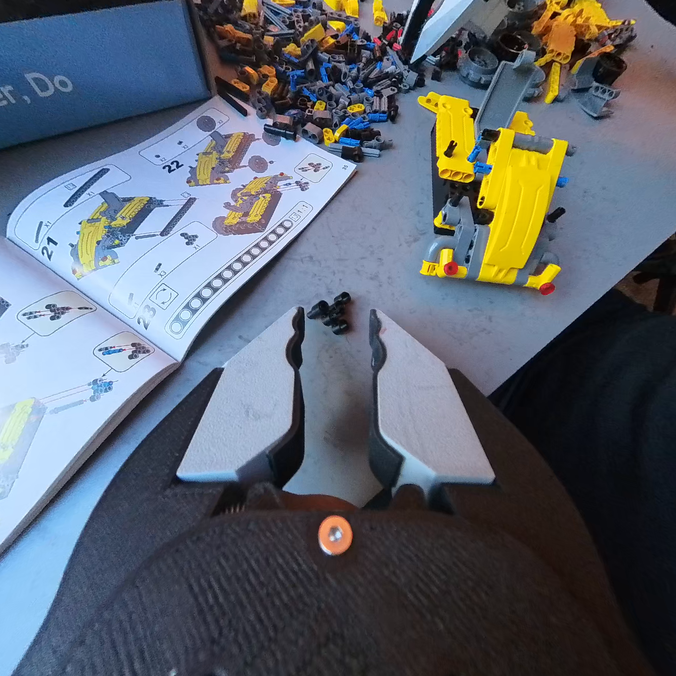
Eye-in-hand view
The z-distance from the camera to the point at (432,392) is eight centimetres.
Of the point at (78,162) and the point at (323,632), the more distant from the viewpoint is the point at (78,162).
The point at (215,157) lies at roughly twenty centimetres from the camera.
